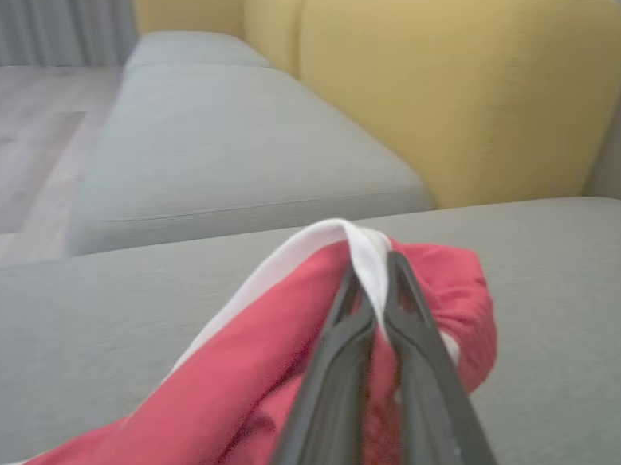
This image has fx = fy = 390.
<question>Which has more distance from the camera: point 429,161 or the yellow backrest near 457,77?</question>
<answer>Point 429,161.</answer>
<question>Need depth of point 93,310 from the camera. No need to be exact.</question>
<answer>13 in.</answer>
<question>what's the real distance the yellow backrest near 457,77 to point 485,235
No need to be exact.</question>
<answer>14 in.</answer>
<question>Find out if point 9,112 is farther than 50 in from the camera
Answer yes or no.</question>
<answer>Yes.</answer>
